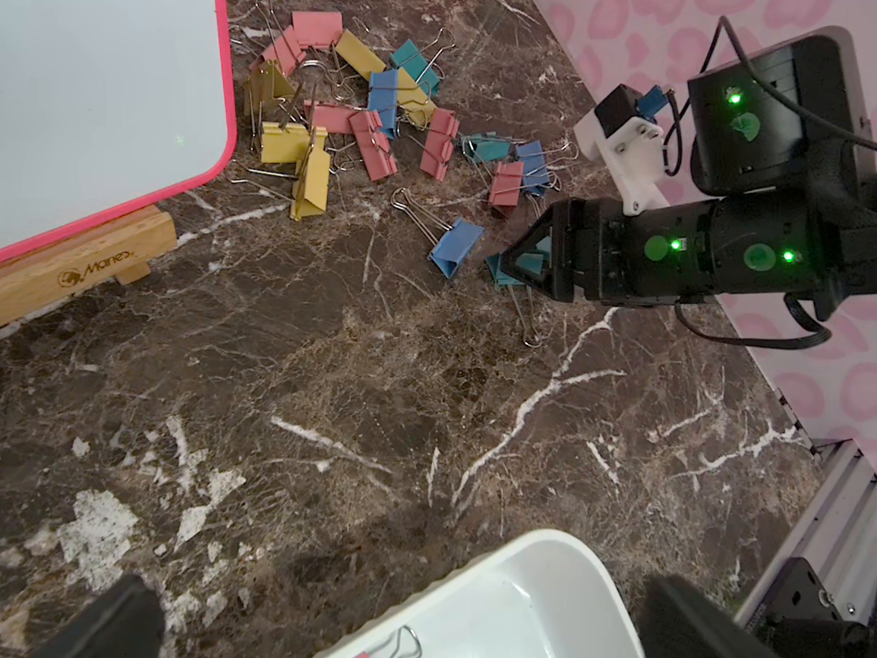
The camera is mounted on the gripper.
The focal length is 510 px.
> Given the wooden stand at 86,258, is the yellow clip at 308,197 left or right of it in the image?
Right.
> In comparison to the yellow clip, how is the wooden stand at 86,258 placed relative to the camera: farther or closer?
Closer.
